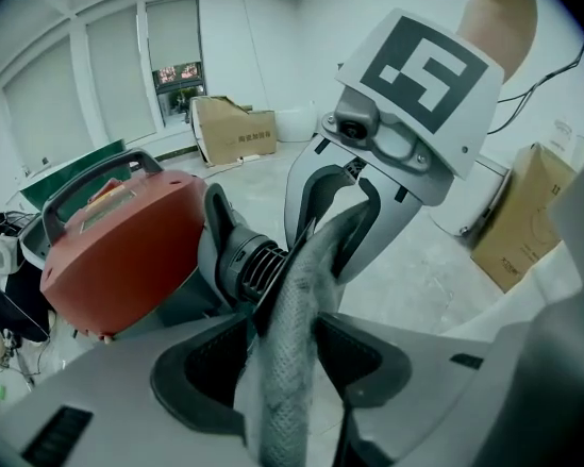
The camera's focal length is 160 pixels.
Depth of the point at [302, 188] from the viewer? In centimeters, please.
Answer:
13.6 cm
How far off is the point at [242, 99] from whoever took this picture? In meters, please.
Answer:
1.980 m
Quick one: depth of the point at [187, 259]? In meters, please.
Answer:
0.112 m
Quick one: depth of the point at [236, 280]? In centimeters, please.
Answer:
11.3 cm
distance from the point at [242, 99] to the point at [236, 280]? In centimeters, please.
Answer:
289.7 cm
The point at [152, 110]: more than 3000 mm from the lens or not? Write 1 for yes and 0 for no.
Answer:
0
